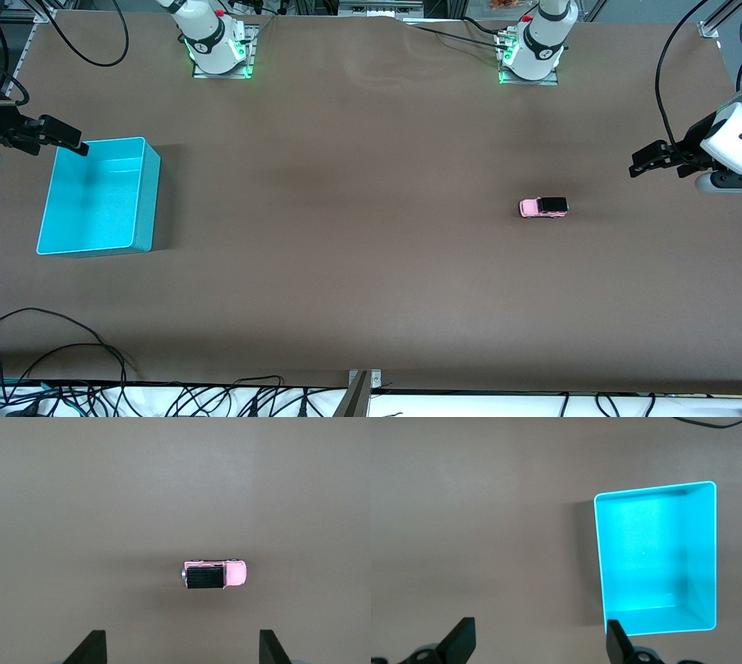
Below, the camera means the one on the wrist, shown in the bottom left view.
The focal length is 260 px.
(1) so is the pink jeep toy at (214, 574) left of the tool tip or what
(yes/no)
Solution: No.
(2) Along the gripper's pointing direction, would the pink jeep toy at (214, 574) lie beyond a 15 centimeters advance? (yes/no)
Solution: Yes.
